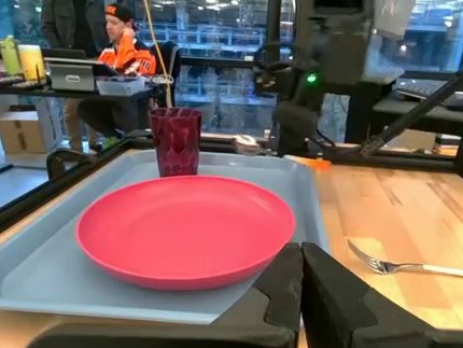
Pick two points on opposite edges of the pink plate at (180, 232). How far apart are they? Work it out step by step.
True size ≈ 24.5 cm
Opposite edges: (76, 232), (292, 232)
Apparent size = 292 - 76 = 216 px
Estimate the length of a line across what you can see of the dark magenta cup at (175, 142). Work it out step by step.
True size ≈ 7.5 cm
Opposite edges: (154, 142), (198, 142)
Apparent size = 198 - 154 = 44 px
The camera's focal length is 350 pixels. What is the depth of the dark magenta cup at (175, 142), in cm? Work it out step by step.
Depth = focal length * true size / apparent size = 350 * 7.5 / 44 = 59.7 cm
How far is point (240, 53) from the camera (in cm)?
327.5
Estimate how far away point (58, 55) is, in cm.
205.3
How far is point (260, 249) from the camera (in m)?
0.428
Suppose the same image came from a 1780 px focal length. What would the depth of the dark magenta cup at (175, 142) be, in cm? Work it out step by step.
Depth = focal length * true size / apparent size = 1780 * 7.5 / 44 = 303.4 cm
